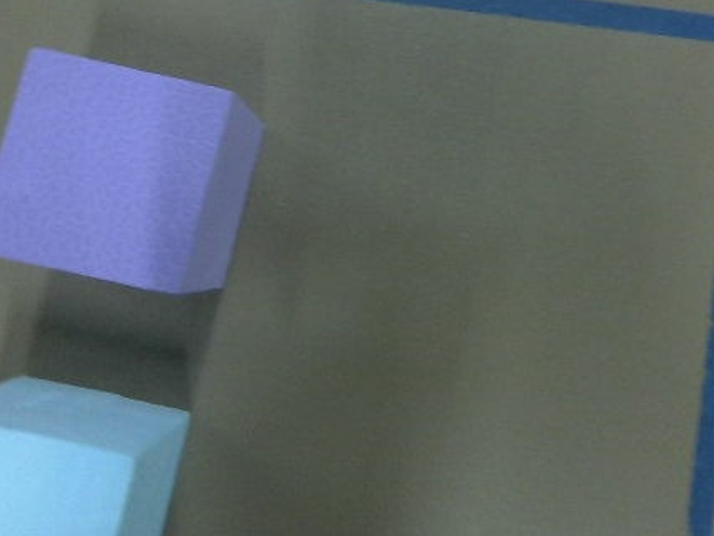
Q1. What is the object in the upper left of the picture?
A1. It is a purple block.

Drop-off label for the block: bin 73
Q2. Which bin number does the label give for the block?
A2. Bin 73

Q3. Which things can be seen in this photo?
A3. A purple block, a light blue block and strips of blue on a grayish-brown surface are in view.

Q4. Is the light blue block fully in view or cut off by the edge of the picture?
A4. It is cut off by the edge of the picture.

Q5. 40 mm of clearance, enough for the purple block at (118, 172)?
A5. no

